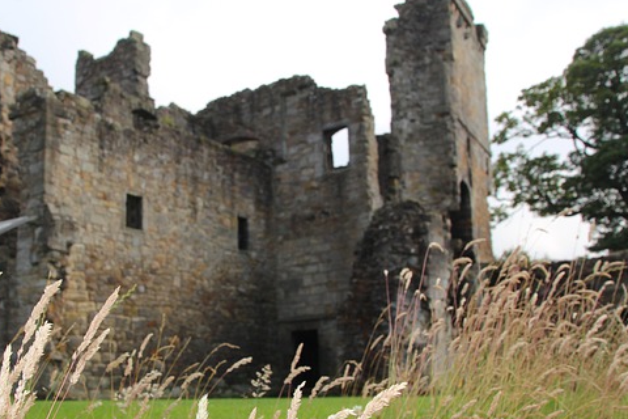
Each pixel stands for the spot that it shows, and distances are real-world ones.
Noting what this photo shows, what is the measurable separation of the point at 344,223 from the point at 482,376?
14814 millimetres

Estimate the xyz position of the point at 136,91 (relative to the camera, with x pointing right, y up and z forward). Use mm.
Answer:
(-4466, 2977, 20569)

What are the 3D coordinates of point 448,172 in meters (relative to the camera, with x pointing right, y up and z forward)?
(3.19, 0.89, 20.42)

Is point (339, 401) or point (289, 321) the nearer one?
point (339, 401)

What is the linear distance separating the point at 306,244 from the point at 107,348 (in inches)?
246

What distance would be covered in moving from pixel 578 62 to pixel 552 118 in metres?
2.10

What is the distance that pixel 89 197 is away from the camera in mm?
15279

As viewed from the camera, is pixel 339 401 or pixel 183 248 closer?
pixel 339 401

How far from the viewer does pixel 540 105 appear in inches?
1232

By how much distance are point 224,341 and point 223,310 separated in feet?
2.68

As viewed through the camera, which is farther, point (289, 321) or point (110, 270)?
point (289, 321)

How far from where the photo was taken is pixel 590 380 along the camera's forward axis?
4789mm

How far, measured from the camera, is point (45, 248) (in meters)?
14.0

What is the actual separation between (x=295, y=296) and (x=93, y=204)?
6171mm

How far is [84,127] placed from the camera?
15392mm

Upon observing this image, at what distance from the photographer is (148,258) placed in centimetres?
1641

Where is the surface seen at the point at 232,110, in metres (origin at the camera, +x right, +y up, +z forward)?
(-2.21, 2.64, 22.12)

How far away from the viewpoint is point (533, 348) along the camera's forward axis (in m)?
5.24

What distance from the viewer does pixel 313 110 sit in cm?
2059

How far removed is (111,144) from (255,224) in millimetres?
4905

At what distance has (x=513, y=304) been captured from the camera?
4920 millimetres

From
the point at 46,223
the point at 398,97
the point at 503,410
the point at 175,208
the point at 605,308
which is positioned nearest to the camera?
the point at 503,410

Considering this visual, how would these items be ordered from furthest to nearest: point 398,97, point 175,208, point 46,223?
point 398,97, point 175,208, point 46,223
